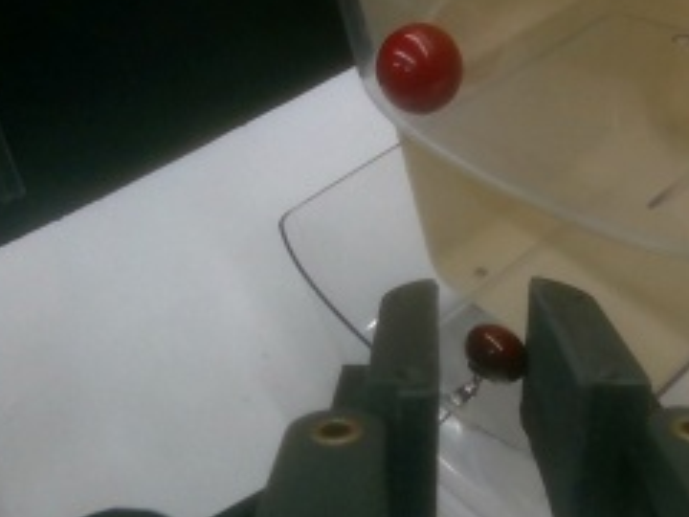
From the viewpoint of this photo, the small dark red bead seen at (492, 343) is 0.09 m away.
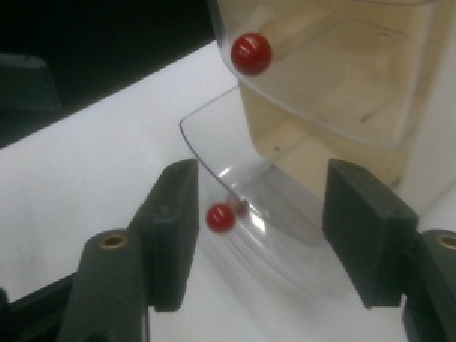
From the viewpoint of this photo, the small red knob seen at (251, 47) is 0.13 m away.
